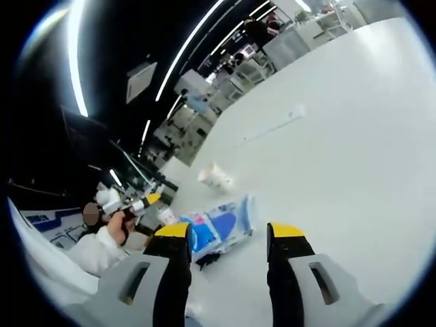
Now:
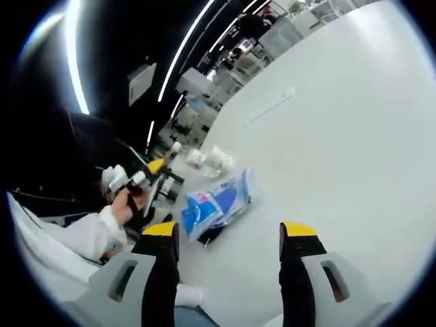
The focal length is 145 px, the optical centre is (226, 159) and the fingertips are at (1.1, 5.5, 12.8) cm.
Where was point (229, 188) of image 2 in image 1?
[228, 213]
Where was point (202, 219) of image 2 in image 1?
[200, 247]
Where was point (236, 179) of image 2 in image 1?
[236, 206]
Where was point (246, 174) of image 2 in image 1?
[247, 202]
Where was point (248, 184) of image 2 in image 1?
[249, 215]
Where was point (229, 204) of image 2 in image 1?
[227, 231]
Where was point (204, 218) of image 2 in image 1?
[201, 247]
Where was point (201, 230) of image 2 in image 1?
[199, 257]
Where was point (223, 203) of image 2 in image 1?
[222, 230]
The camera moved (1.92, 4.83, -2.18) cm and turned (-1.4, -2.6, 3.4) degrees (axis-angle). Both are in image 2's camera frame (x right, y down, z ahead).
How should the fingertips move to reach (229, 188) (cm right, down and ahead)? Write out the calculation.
Match in image 1: (228, 213)
Lens distortion: too large to triangulate
Depth by eye ≈ 34.8 cm
Right of the camera ≈ 0.8 cm
Down from the camera ≈ 7.1 cm
From the fingertips = (right, down, depth) - fingertips = (0.8, 7.1, 34.8) - (1.1, 5.5, 12.8) = (-0.3, 1.6, 22.0) cm
Between the fingers? no
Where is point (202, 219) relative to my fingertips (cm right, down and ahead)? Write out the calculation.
Match in image 1: (200, 247)
Lens distortion: too large to triangulate
Depth by eye ≈ 27.3 cm
Right of the camera ≈ -4.8 cm
Down from the camera ≈ 12.3 cm
From the fingertips = (right, down, depth) - fingertips = (-4.8, 12.3, 27.3) - (1.1, 5.5, 12.8) = (-5.9, 6.8, 14.5) cm
Between the fingers? no
